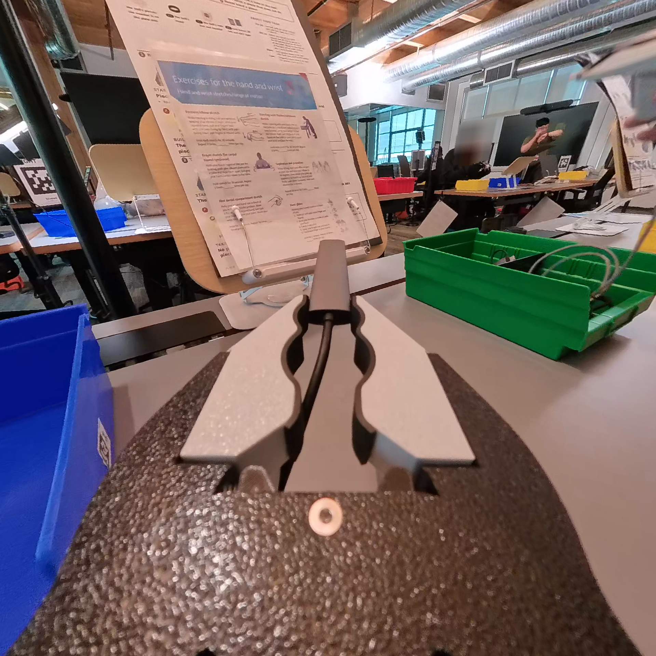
distance to the blue bin located at (42, 426) minus distance to the slim grey adapter block located at (330, 273): 13 cm
the table located at (532, 426) camera distance: 26 cm
depth separation the green bin located at (515, 301) to the spot at pixel (399, 240): 379 cm
the spot at pixel (58, 404) camera depth: 31 cm
extra camera distance the spot at pixel (335, 465) compared to the spot at pixel (294, 342): 13 cm
farther from viewpoint the spot at pixel (574, 10) vs the spot at pixel (421, 470): the spot at pixel (574, 10)
the green bin located at (515, 301) ↔ the spot at pixel (335, 465) distance: 31 cm
